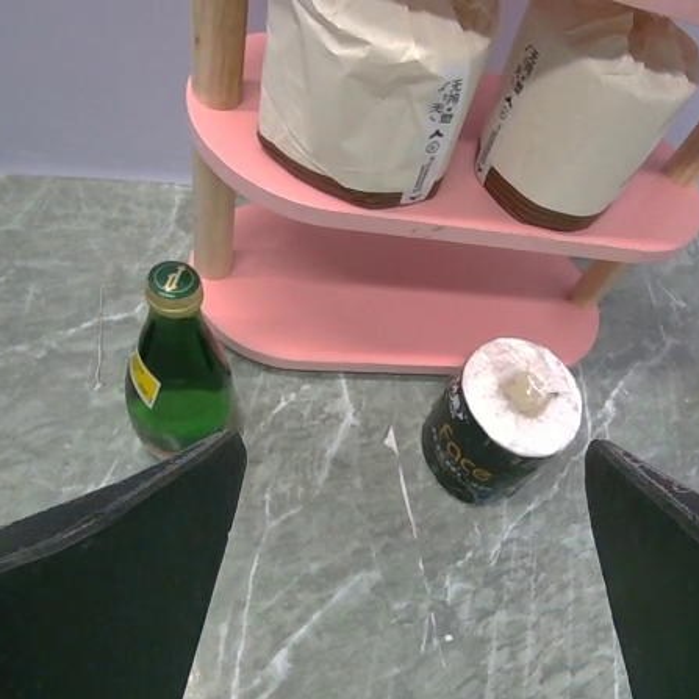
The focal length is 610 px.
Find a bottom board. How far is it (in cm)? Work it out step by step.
Position in the image: (315, 297)
Opposite edges: (223, 279), (595, 340)
Apparent size = sqrt((595 - 223)^2 + (340 - 279)^2) = 377 px
Real size ≈ 35.6 cm
Depth = focal length * real size / apparent size = 610 * 35.6 / 377 = 57.6 cm
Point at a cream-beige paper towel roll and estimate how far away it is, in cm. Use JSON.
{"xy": [369, 82], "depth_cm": 29.7}
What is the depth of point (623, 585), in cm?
11.9
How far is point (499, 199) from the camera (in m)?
0.412
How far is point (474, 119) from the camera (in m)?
0.456
